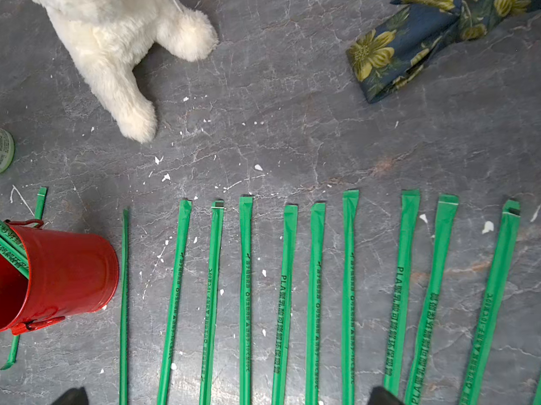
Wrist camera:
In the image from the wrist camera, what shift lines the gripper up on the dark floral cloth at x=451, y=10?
Just 6.9 inches right and 5.4 inches up.
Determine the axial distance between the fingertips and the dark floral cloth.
Estimated 8.7 inches.
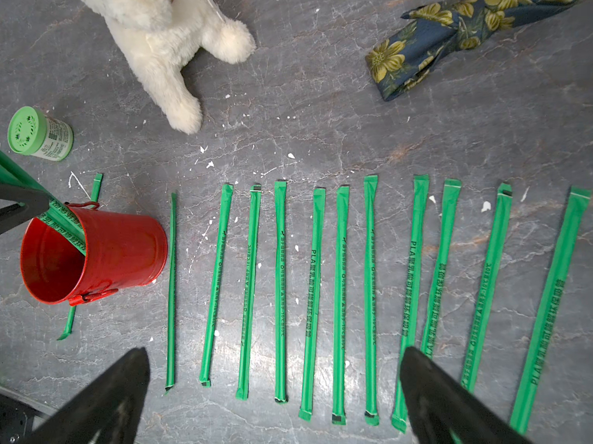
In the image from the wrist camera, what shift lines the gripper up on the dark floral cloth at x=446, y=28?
Just 6.3 inches right and 4.9 inches up.
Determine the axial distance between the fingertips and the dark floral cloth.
Estimated 9.5 inches.
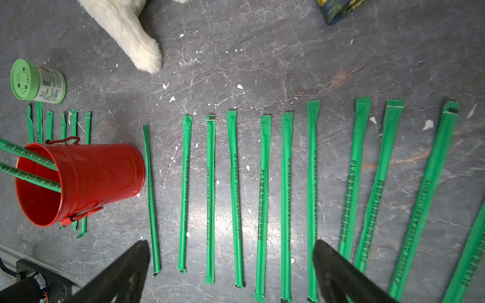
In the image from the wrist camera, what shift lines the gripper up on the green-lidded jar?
Just 14.0 inches left and 2.1 inches up.
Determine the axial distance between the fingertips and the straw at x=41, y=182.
Estimated 4.3 inches.
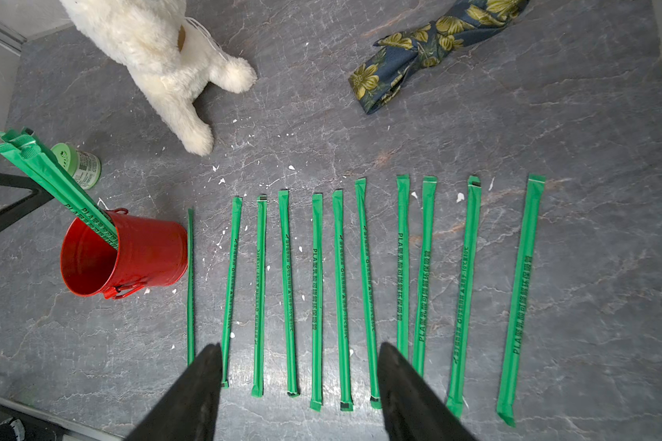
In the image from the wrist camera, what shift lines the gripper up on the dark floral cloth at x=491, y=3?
Just 7.7 inches right and 5.5 inches up.
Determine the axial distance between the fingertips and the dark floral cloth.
Estimated 10.8 inches.
